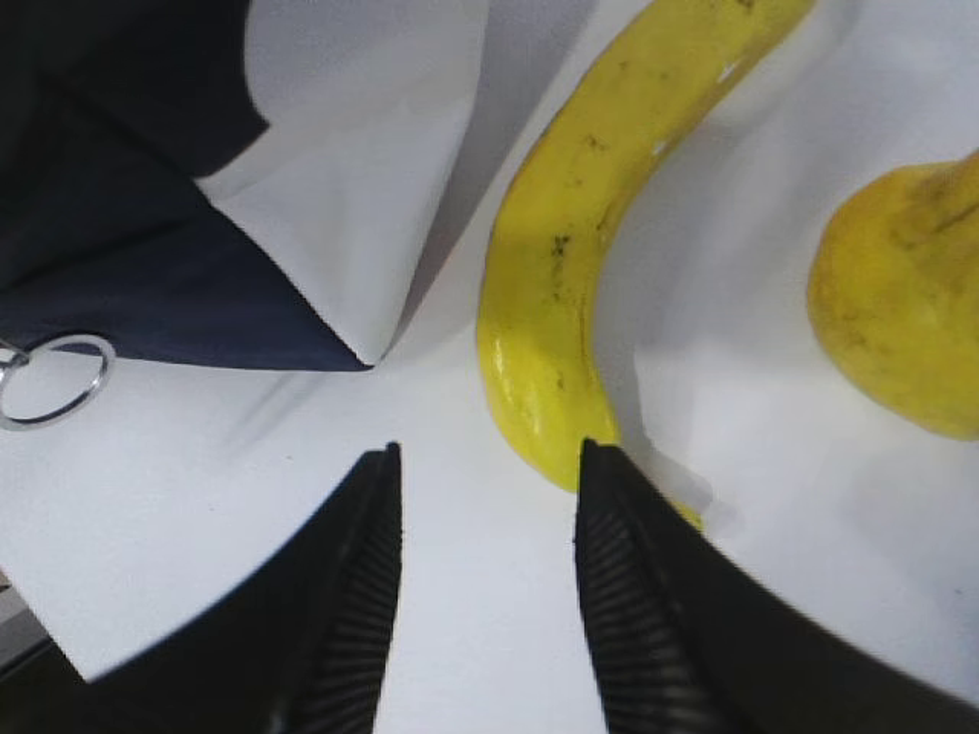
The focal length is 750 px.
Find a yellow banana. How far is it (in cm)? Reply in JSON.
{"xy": [560, 260], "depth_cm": 20.0}
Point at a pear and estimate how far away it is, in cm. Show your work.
Pixel: (903, 305)
Opposite edges: (893, 172), (893, 409)
Size in the image = 409 - 172 = 237 px
Actual size ~ 5.8 cm
Depth = focal length * actual size / size in the image = 750 * 5.8 / 237 = 18.4 cm
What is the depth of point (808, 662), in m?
0.065
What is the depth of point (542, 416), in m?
0.200
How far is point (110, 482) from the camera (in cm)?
24.0
